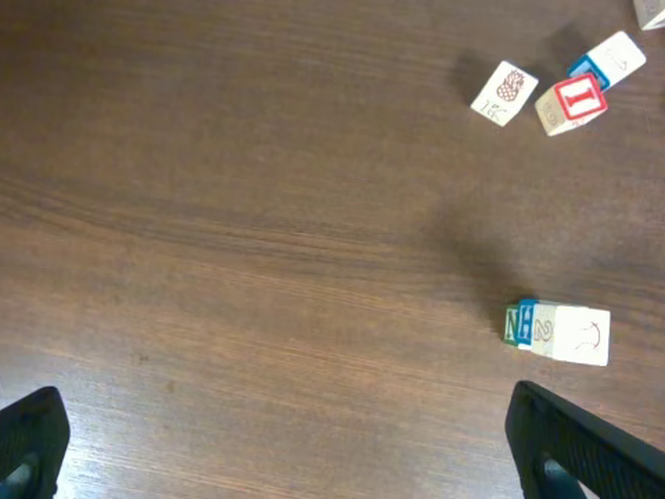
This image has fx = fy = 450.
**How far does the camera sit from pixel 320,187? I need it in cm. Tell me briefly.**
Roughly 36.3 cm.

**Between pixel 549,474 and pixel 155,250, which is nearer the lens? Answer in a sentence.**
Pixel 549,474 is closer.

**Depth reading at pixel 340,269? I need it in cm. Answer in a sentence.**
That's 35.6 cm.

**Now find how far pixel 68,304 is from pixel 320,187. I need it in cm. Tell me briefly.**
Straight line: 22.7 cm.

